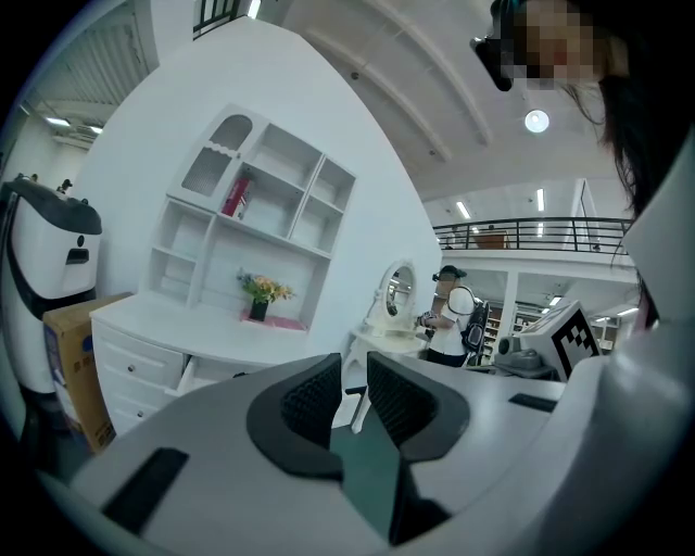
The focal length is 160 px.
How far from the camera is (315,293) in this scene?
107.6 centimetres

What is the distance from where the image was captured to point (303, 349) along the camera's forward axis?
0.755 metres

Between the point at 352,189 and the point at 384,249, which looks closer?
the point at 352,189

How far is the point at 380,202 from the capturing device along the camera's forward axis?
1543 mm

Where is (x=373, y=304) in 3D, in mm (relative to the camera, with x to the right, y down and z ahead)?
(237, 287, 1624)

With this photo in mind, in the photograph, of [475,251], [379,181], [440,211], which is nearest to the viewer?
[379,181]

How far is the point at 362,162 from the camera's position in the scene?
53.80 inches

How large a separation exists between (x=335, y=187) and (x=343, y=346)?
4.632 feet

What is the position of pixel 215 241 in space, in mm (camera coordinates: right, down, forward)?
(-797, -206, 808)

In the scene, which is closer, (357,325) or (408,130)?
(357,325)

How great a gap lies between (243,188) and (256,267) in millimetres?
491

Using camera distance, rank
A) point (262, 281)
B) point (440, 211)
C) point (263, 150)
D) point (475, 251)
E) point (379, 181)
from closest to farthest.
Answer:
point (262, 281) → point (263, 150) → point (379, 181) → point (475, 251) → point (440, 211)

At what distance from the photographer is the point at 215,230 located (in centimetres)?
73.9

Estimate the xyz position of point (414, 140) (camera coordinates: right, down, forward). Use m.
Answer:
(1.998, -4.192, 4.018)

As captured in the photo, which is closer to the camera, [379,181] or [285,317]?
[285,317]

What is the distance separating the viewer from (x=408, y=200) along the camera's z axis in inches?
71.50

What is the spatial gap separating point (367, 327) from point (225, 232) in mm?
1347

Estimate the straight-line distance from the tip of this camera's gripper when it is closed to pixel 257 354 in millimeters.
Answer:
614

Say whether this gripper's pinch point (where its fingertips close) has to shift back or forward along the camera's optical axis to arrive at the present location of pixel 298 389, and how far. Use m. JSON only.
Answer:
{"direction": "back", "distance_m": 0.044}

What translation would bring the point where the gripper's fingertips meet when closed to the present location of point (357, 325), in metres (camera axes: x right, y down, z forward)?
(0.072, 0.420, 1.429)

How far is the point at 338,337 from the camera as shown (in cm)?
141.8

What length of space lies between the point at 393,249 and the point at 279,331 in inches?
53.63

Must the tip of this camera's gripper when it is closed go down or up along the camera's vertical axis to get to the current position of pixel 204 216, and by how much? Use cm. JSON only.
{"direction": "up", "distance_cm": 36.7}

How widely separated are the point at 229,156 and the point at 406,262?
177.1cm

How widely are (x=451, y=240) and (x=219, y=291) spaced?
5702mm

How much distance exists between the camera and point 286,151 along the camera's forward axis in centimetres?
94.2

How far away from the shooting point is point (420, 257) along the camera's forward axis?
206.1cm
